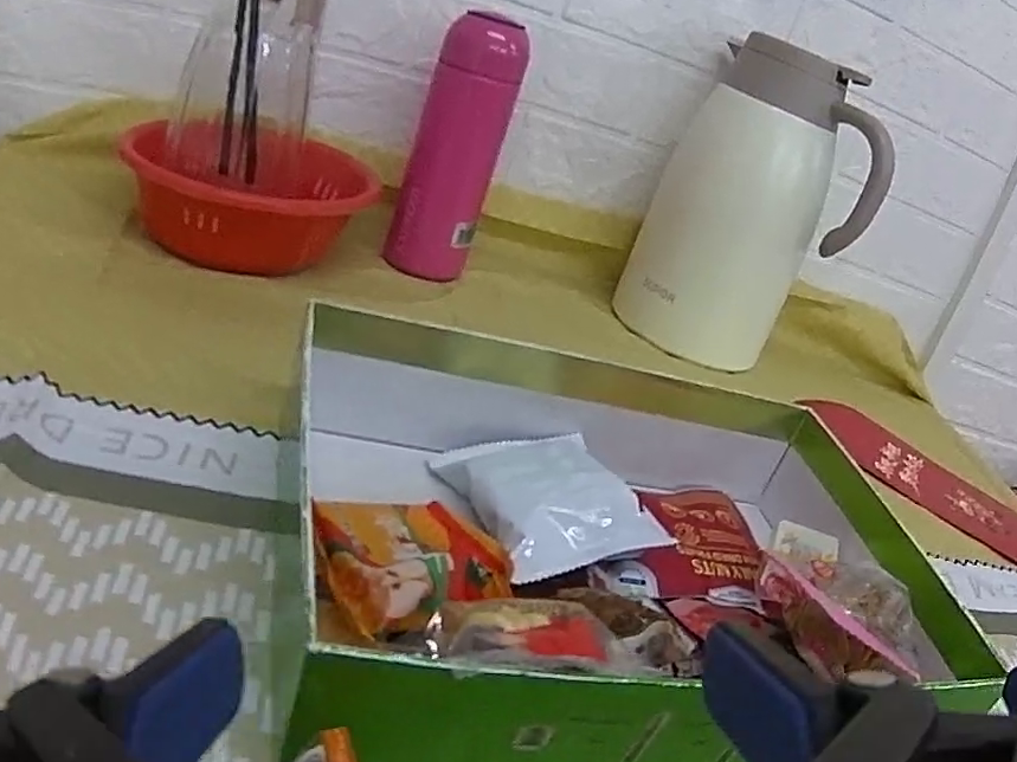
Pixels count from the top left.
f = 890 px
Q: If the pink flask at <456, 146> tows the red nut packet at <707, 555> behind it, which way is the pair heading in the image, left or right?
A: left
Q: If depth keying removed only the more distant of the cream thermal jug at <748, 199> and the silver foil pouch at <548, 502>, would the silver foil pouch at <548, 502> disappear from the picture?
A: no
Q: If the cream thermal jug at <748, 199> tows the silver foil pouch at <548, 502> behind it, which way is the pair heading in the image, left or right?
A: right
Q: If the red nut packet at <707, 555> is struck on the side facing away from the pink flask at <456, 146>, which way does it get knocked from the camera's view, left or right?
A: left
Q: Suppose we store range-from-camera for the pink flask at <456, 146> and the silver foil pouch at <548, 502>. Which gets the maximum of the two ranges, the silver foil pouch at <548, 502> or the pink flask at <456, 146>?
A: the pink flask
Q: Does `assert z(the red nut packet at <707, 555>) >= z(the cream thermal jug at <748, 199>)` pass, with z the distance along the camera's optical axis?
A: no
